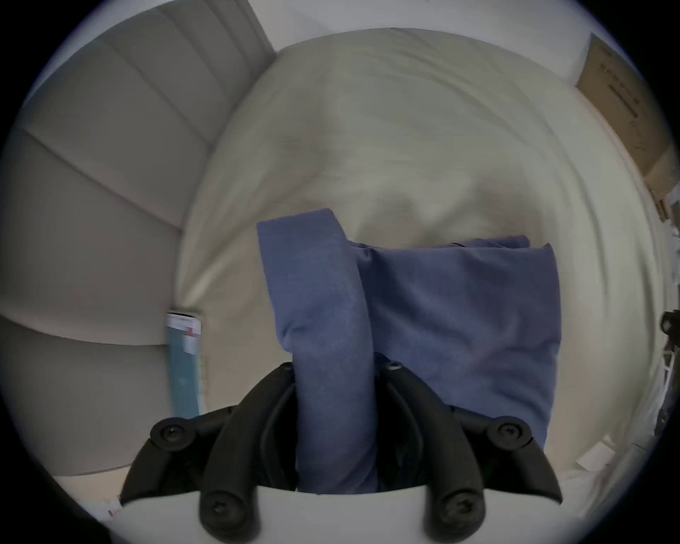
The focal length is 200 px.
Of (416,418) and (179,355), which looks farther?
(179,355)

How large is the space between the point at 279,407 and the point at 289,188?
200 mm

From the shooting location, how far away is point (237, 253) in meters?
0.20

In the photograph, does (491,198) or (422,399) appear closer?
(422,399)

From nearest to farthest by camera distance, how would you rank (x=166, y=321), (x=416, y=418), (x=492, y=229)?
(x=416, y=418) < (x=492, y=229) < (x=166, y=321)

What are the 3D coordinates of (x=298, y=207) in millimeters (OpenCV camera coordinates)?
(-42, -66, 192)

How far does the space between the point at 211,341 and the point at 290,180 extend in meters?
0.20

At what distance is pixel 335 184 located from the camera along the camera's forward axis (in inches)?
7.41

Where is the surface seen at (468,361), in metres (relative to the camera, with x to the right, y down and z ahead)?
(0.099, 0.068, 0.125)

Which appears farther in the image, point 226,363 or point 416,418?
point 226,363

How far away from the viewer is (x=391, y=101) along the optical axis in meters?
0.20

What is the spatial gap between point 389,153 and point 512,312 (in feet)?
0.62

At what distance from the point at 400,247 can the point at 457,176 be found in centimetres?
10.0

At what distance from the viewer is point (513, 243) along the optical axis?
0.13 meters

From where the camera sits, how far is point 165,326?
0.646 feet

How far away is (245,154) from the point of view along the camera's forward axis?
240 millimetres

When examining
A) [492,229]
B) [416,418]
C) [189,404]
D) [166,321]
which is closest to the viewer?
[416,418]

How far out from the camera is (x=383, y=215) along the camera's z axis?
17.0 centimetres

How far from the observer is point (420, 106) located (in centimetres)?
19.3

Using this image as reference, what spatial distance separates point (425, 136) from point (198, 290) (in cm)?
31.7

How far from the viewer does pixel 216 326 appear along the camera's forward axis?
0.604 ft

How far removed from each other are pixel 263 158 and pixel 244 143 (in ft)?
0.24

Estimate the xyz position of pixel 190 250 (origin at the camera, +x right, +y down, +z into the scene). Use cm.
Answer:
(-20.1, -3.1, 22.2)
